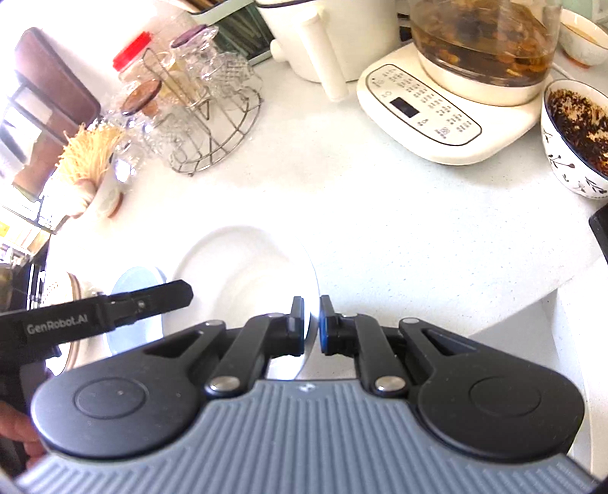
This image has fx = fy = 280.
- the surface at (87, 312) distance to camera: 10.3 cm.
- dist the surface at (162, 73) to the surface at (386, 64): 27.9 cm.
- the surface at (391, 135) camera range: 24.1 cm.
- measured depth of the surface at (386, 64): 26.9 cm.
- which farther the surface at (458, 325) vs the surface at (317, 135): The surface at (317, 135).
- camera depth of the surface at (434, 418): 4.2 cm.
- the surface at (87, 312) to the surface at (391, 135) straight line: 26.5 cm.
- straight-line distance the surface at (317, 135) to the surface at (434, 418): 30.3 cm.
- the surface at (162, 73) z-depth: 28.7 cm.
